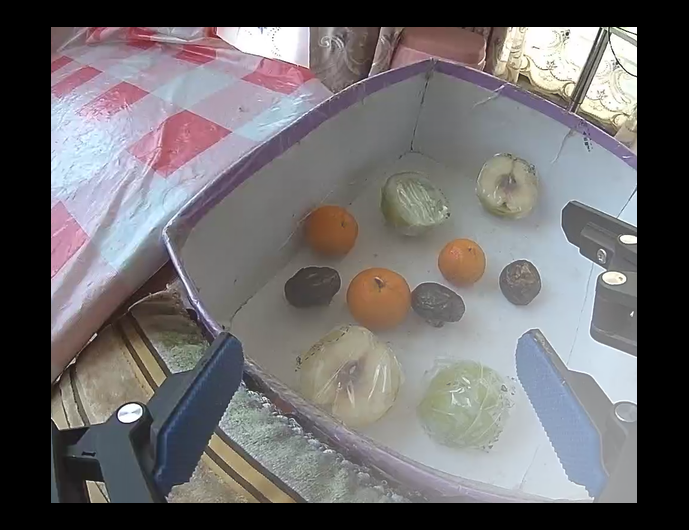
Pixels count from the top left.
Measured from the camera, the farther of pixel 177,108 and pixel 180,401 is pixel 177,108.
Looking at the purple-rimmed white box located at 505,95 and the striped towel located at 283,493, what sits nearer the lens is the striped towel.
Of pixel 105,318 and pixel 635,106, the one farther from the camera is pixel 635,106.
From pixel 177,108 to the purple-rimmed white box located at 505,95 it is 0.29 m.
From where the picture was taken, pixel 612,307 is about 0.08 m away.
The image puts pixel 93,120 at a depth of 0.23 m.
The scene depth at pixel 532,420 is 0.22 m.
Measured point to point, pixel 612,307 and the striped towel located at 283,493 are 0.12 m apart.
